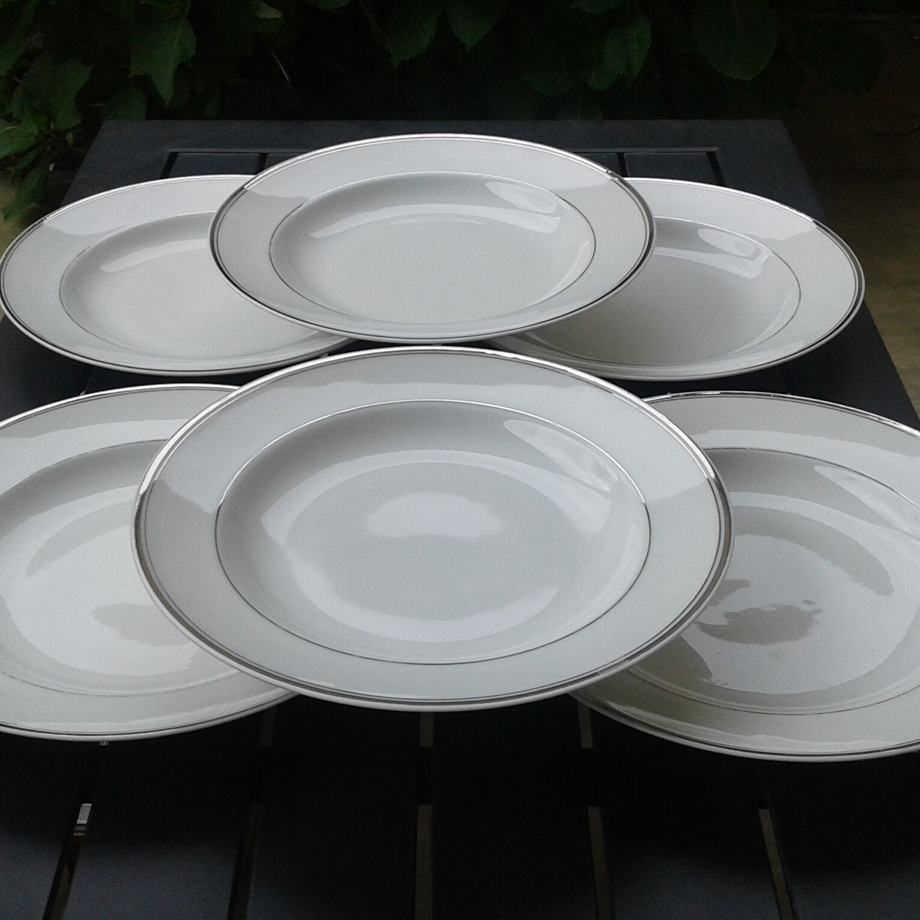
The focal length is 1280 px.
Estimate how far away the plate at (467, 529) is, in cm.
54.4
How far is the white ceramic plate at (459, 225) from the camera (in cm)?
73.4
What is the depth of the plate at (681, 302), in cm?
75.5
